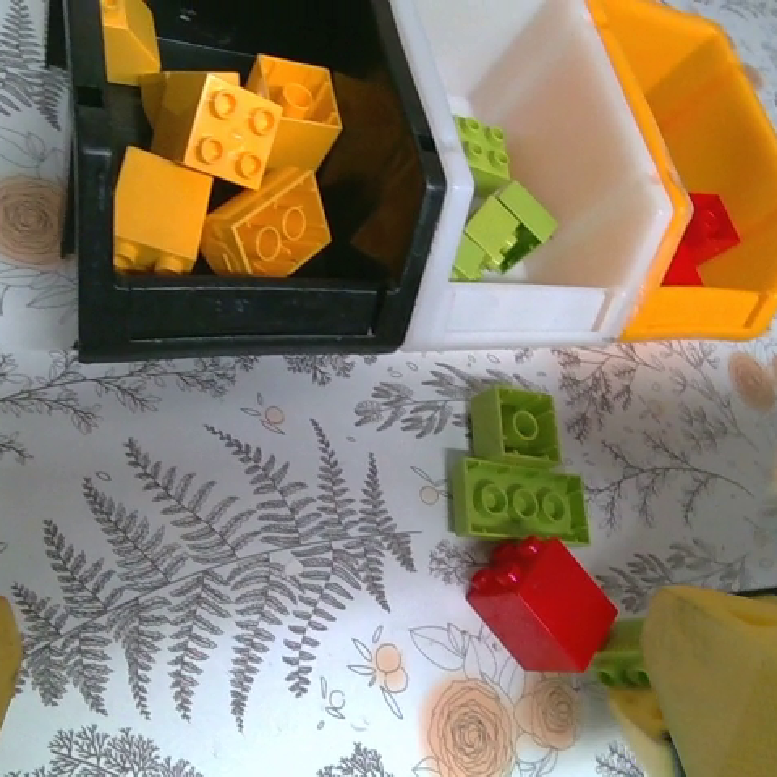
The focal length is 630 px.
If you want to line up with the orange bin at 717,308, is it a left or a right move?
Right
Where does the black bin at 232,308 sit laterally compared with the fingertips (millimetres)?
31 mm to the left
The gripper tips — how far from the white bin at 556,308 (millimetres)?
222 mm
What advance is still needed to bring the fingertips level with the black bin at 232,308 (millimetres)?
130 mm
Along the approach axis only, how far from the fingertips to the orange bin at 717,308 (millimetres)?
246 mm
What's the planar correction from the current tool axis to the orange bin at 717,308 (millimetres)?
208 mm to the right / 33 mm down
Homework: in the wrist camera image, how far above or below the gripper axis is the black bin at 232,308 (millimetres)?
5 mm up
